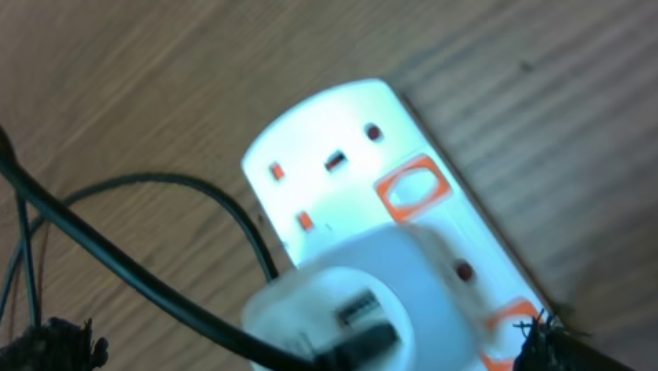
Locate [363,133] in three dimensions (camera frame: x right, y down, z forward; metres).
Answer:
(0.012, -0.018, 0.157)

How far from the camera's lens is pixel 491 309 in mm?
138

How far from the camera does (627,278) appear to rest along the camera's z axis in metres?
0.143

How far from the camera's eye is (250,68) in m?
0.210

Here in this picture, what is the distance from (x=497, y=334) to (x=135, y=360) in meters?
0.189

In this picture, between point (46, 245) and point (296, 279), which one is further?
point (46, 245)

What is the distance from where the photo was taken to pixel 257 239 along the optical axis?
202mm

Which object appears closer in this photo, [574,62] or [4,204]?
[574,62]

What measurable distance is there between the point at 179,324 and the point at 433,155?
6.03 inches

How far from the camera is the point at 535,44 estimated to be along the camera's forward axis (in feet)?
0.518

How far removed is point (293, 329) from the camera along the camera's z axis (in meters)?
0.127

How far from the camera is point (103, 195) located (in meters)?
0.251

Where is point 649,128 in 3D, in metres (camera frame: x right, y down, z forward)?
(0.100, -0.018, 0.143)

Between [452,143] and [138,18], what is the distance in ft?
0.622

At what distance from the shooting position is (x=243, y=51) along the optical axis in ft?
0.697

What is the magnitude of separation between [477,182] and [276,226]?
7.6 centimetres

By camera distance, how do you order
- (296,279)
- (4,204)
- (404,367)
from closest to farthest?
(404,367)
(296,279)
(4,204)

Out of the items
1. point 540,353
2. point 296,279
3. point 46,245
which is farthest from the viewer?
point 46,245

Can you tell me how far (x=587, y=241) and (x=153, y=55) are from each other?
0.221 metres

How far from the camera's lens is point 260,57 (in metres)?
0.208

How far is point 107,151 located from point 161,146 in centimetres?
4.3

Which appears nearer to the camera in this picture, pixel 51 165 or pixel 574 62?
pixel 574 62

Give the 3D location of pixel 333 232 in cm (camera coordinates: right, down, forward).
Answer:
(0.1, 1.7, 15.8)
